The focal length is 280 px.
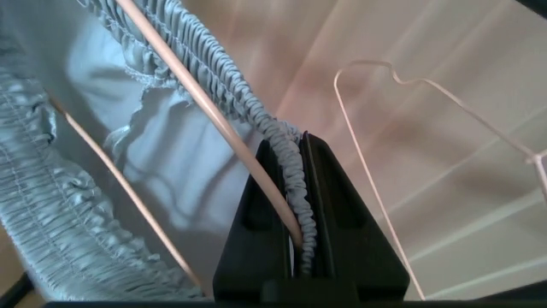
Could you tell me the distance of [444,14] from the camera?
0.37 m

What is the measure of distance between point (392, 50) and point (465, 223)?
0.54 metres

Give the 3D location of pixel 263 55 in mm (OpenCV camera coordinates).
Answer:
(-11, -171, 481)

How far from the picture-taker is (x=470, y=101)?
460mm

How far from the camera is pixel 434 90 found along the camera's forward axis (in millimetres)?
461

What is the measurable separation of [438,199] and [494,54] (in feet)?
1.23

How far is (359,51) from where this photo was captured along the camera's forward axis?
433mm

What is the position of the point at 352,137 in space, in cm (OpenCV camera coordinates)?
(17.1, -3.5, 57.7)

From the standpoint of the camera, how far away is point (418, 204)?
0.69 metres

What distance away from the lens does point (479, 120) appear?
0.48m

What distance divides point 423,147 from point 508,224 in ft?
1.13

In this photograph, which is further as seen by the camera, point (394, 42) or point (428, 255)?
point (428, 255)

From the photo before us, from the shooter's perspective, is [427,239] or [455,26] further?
[427,239]

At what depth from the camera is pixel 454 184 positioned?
61.1 cm

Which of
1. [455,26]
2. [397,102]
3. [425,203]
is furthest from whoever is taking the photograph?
[425,203]

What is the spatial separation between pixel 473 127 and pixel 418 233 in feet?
1.32

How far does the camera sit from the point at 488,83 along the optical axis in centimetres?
43.1

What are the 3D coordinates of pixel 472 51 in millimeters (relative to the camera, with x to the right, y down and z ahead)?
(295, -150, 400)

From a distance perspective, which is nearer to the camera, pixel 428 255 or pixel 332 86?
pixel 332 86

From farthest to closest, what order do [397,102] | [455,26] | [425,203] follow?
[425,203] > [397,102] > [455,26]

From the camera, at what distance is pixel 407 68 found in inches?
17.39

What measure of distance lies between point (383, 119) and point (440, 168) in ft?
0.60

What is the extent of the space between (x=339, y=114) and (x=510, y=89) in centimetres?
26.7
